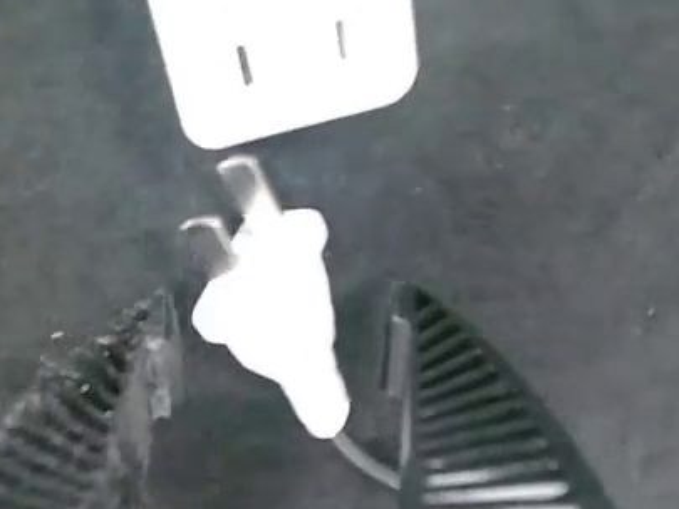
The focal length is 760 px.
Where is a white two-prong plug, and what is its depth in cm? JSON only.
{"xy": [264, 307], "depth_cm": 11.9}
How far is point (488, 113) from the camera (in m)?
0.119
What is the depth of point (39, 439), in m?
0.094
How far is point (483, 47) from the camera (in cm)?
11.5
